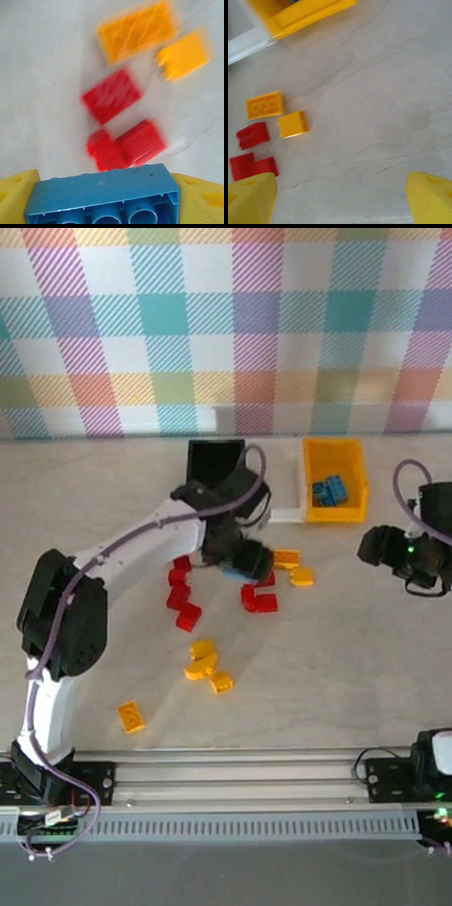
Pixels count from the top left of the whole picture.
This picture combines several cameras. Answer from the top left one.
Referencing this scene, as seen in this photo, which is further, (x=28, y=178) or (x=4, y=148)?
(x=4, y=148)

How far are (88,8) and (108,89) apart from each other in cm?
7.6

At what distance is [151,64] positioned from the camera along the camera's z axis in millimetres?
180

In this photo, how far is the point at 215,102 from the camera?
0.200 metres

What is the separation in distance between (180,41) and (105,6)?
0.243ft

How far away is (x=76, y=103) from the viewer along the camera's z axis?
0.172 metres

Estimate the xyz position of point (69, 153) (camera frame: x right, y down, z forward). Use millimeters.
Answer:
(-42, 41, 178)

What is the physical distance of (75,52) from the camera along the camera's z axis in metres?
0.165

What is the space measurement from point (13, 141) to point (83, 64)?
0.316ft

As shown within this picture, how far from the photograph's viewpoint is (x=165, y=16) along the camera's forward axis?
153 millimetres

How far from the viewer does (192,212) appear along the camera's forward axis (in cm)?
6.9

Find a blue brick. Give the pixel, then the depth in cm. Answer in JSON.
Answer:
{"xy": [103, 196], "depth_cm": 7.1}

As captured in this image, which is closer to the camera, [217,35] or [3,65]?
[3,65]

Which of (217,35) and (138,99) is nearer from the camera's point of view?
(138,99)

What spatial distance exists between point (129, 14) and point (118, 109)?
0.079 m

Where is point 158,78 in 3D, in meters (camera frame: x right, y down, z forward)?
(0.046, -0.033, 0.183)

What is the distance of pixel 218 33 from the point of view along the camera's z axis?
0.618 feet

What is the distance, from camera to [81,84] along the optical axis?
0.558 feet
